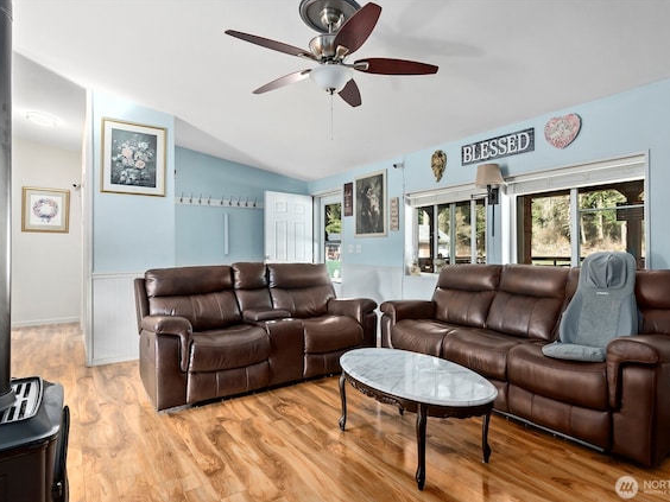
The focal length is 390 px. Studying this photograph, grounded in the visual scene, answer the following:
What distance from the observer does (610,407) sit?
6.70ft

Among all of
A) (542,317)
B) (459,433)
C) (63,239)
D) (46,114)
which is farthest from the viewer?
(63,239)

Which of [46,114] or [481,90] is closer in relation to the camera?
[481,90]

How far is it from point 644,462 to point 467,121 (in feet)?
9.49

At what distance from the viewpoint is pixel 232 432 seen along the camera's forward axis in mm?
2464

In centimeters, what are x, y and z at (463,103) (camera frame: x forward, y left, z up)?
(337, -111, 127)

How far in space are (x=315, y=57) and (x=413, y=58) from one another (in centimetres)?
102

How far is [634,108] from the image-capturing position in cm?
280

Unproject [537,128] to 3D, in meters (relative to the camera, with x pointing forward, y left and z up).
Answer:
(3.44, -1.79, 1.08)

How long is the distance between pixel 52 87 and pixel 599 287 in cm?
521

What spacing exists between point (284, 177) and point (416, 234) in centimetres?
272

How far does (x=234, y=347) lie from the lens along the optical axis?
116 inches

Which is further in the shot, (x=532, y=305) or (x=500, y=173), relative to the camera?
(x=500, y=173)

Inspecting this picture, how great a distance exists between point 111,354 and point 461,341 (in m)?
3.52

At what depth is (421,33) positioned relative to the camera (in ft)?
8.23

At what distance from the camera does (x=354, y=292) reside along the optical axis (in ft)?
18.3

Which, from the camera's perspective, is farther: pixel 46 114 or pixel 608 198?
pixel 46 114

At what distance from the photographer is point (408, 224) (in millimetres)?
4803

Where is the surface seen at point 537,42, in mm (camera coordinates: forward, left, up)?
(2424, -1261, 1300)

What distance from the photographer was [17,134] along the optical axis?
18.5 feet

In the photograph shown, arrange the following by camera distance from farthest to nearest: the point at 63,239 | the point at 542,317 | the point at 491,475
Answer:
the point at 63,239
the point at 542,317
the point at 491,475

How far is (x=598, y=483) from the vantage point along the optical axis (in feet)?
6.12

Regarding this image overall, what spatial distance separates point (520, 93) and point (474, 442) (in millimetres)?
2557
